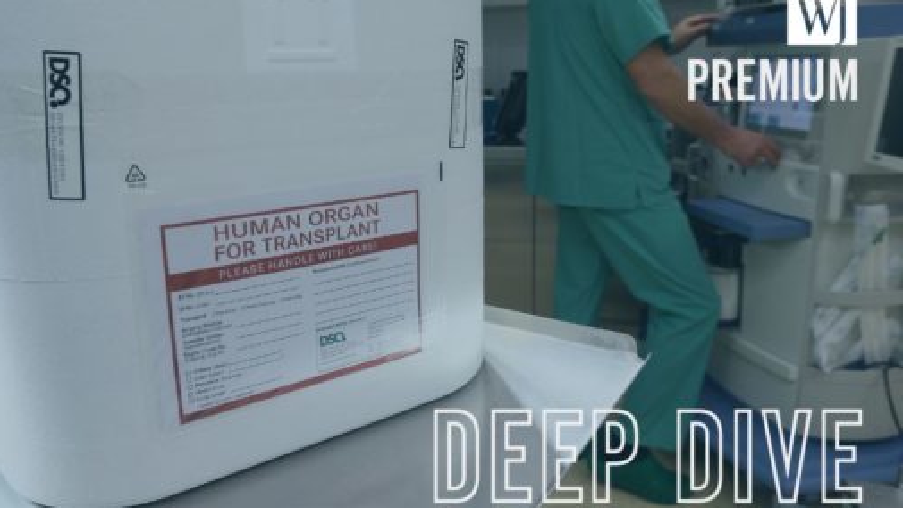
Estimate the distance between the camera and the white styrofoam cooler. -> 737 mm
Find the distance between point (347,240) and the camera. -> 796 mm
For this image, determine the depth of the transport box label near (288,296). -> 779 mm
What depth would a depth sensor at the camera report for point (424,115)? -> 806 mm
Estimate the distance between the camera and point (426,262). -> 825 mm
Work out how far point (256,279) is from the camera's viewpoint. -> 765 mm
